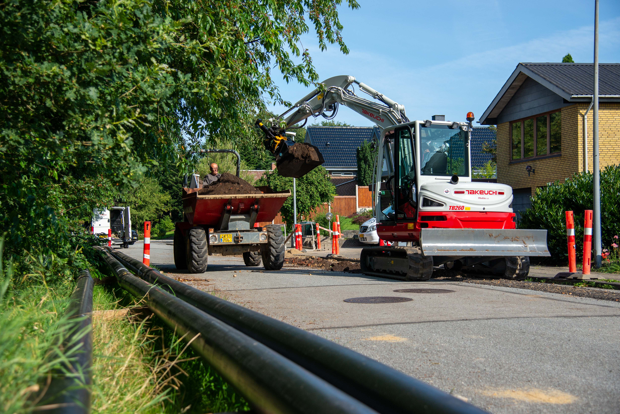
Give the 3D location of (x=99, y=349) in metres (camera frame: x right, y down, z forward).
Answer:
(-1.30, 0.88, 3.37)

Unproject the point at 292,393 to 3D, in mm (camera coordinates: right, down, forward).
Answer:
(-64, 681, 1984)

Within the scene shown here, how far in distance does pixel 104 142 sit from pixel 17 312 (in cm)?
138

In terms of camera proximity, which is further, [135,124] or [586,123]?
[586,123]

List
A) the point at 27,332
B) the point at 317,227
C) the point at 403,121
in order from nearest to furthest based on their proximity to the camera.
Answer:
the point at 27,332 < the point at 403,121 < the point at 317,227

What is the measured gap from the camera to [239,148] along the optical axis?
480 inches

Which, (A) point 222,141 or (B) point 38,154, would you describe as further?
(A) point 222,141

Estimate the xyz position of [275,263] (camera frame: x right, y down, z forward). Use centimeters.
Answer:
(-83, 138, 1323)

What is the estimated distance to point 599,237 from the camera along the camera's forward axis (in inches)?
493

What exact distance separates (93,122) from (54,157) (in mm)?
967

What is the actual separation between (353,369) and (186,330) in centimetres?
144

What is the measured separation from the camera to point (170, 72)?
618cm

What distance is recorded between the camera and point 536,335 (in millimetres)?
5363

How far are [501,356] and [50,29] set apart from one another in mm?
4251

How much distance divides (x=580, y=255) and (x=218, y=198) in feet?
30.5

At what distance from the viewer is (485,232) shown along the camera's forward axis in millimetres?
10242

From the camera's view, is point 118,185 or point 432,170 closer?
point 118,185

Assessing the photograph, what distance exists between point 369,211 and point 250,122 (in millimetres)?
31123

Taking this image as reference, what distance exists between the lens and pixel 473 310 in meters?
6.95

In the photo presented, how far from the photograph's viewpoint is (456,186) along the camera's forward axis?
1044 centimetres

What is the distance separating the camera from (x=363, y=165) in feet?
168

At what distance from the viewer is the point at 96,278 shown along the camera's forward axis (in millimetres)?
8422

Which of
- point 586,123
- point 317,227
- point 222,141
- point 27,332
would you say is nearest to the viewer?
point 27,332
